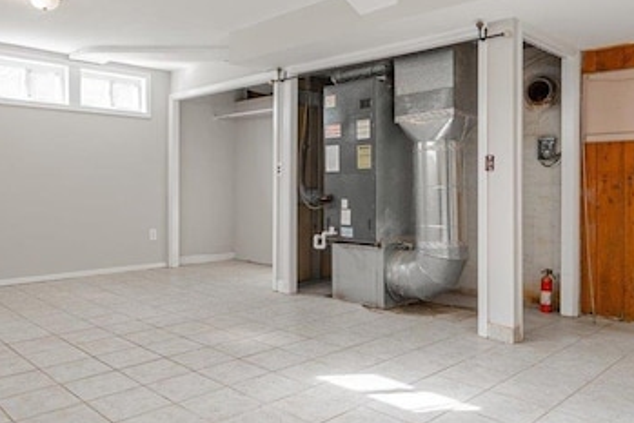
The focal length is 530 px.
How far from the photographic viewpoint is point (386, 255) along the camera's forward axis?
4.93 metres

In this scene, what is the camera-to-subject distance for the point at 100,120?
6.29m

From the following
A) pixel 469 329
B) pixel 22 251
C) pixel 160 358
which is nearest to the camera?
pixel 160 358

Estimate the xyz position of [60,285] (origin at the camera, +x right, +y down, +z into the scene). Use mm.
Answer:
(-2777, 797, 5645)

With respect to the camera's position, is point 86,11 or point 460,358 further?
point 86,11

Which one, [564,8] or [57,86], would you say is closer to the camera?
[564,8]

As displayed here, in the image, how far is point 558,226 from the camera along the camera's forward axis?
4850mm

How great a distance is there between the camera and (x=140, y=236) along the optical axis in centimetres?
677

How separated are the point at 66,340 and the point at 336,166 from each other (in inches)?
111

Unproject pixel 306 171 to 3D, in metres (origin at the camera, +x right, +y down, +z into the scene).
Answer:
(-0.13, -0.46, 5.97)

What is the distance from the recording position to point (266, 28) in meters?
4.83

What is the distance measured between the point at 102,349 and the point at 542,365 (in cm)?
282

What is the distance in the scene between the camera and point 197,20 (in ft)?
15.7

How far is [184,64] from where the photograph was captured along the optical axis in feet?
21.3

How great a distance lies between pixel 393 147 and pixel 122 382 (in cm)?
311

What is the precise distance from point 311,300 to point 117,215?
289 cm

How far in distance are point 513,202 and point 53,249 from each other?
4.91 m

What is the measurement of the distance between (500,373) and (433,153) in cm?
194

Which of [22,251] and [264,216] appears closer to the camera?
[22,251]

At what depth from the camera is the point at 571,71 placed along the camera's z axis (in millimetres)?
4602

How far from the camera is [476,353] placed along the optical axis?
3.64 metres

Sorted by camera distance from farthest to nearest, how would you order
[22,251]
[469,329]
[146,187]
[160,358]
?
[146,187] → [22,251] → [469,329] → [160,358]

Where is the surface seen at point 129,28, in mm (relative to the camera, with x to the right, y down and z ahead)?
(-1839, -1803, 4991)
